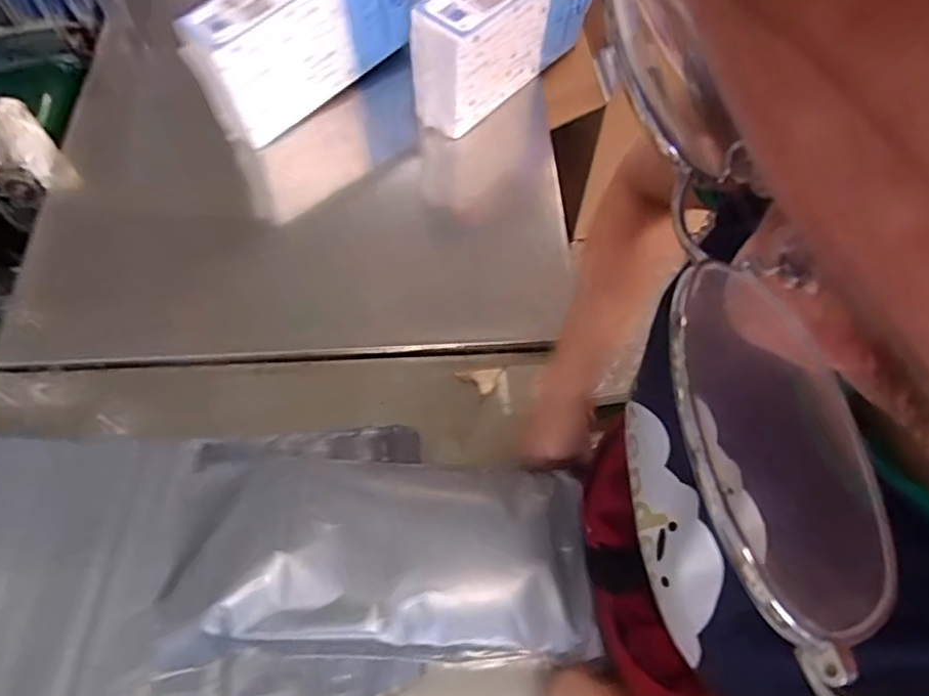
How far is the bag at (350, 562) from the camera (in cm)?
54.0
